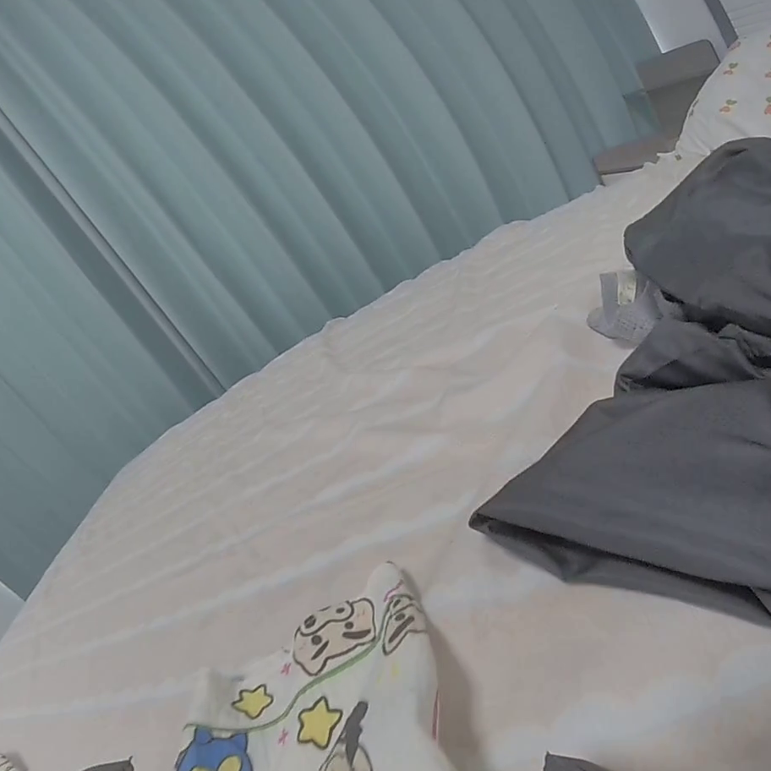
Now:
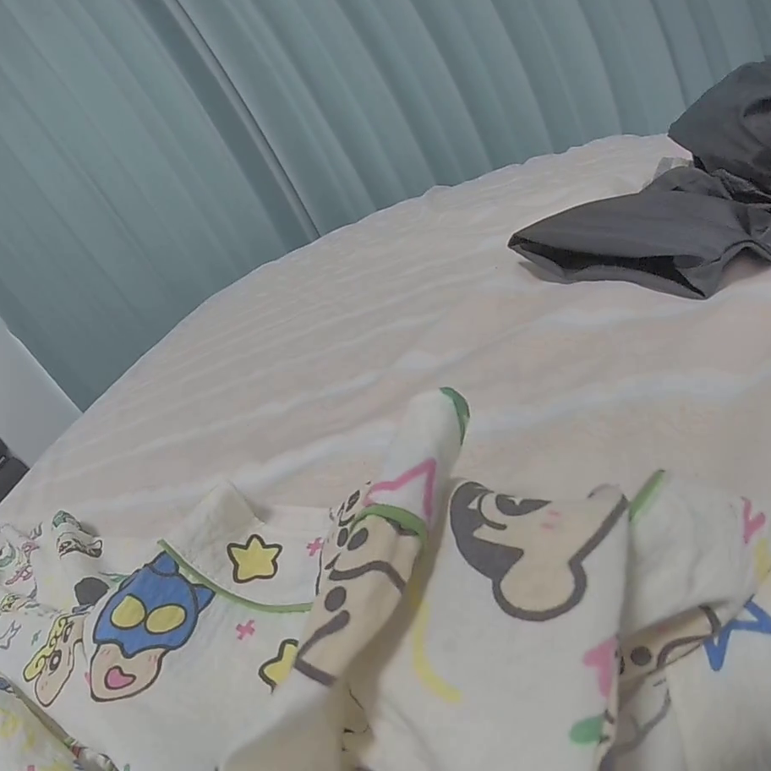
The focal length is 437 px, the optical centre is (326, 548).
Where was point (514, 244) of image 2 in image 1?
[479, 522]
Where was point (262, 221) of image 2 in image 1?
[155, 373]
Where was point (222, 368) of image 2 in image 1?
[130, 645]
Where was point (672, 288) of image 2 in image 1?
[740, 611]
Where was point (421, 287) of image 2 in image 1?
[349, 542]
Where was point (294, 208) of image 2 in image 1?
[186, 357]
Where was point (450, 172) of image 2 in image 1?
[339, 297]
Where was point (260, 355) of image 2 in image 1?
[169, 640]
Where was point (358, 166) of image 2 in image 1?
[245, 306]
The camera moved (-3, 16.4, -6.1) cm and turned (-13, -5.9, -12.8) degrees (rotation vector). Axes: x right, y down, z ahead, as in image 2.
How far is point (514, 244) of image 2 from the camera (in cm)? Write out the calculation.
Same point in image 1: (479, 522)
Lens distortion: too large to triangulate
Estimated depth ≈ 24.0 cm
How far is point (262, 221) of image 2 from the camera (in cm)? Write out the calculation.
Same point in image 1: (155, 373)
Lens distortion: too large to triangulate
Estimated depth ≈ 123.9 cm
